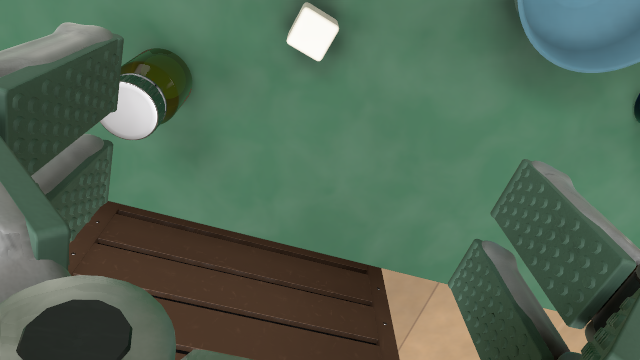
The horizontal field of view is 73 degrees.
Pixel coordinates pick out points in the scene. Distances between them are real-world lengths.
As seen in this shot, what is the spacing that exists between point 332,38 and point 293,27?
27 millimetres

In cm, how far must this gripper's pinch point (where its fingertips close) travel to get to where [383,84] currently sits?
23.0

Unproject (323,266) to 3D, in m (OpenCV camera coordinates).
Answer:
(0.006, 0.151, 0.761)

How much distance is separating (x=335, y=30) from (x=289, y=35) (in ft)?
0.103

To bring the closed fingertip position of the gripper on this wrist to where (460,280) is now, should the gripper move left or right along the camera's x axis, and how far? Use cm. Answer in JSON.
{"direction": "right", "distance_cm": 4.8}

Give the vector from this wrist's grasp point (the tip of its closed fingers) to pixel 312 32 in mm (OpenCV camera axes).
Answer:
(-2, -99, 165)

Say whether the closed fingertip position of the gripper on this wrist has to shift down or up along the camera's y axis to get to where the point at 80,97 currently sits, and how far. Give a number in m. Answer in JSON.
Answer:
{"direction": "up", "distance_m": 0.017}

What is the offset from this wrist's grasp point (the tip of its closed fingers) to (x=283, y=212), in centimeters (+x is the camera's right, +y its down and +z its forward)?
(-3.1, 3.0, 26.9)

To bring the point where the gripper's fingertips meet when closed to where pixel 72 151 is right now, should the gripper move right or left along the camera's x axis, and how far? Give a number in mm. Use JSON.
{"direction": "left", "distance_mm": 60}

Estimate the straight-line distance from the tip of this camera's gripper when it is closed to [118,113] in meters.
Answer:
0.191

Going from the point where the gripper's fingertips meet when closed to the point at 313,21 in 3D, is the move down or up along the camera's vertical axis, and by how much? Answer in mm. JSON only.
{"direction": "up", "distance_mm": 105}

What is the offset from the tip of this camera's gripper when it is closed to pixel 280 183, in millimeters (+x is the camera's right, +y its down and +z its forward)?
(-32, 3, 254)

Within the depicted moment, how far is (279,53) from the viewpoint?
0.328 m

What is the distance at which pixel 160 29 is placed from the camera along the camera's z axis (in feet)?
1.046

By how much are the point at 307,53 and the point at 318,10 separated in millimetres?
31

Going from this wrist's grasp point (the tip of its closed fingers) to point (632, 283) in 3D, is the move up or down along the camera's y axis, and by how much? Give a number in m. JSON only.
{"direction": "down", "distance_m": 0.021}

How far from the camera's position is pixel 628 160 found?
376mm

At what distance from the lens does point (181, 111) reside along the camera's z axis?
13.77 inches

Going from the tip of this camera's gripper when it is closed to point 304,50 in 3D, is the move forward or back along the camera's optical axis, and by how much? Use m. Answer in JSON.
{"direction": "forward", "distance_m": 0.171}

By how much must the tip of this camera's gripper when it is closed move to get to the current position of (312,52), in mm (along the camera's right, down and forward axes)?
(-3, -88, 171)
